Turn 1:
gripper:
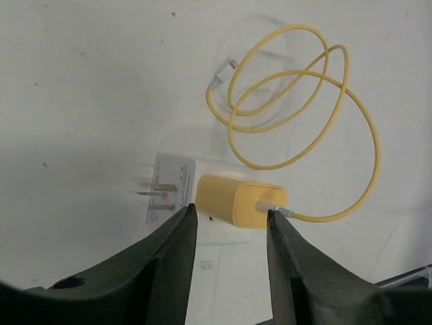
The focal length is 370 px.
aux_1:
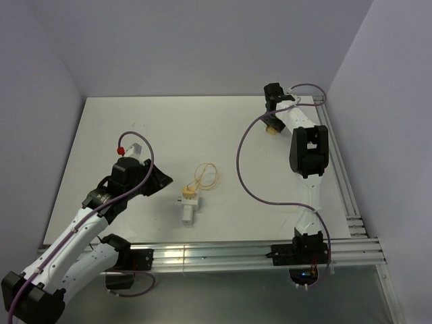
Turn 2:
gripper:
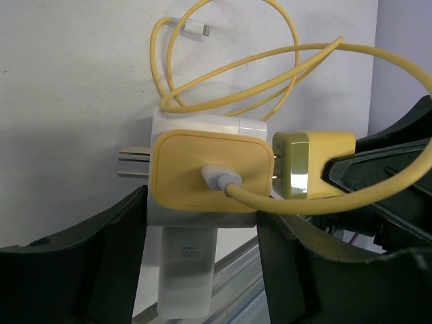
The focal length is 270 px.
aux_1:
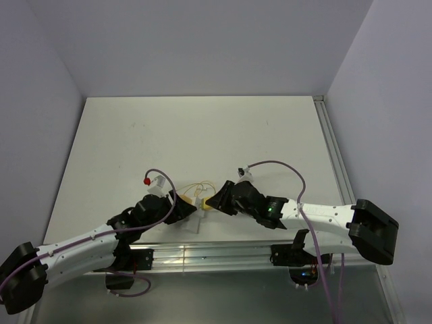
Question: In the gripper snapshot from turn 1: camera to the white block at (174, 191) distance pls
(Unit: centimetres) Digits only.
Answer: 26.6

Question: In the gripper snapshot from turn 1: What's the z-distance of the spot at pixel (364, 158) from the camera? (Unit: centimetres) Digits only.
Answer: 45.4

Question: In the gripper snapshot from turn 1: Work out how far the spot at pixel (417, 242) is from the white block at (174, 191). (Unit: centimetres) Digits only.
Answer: 48.1

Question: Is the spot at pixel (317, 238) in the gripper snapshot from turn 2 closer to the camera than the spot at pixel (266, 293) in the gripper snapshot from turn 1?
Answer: yes

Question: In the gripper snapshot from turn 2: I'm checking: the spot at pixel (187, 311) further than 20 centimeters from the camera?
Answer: no

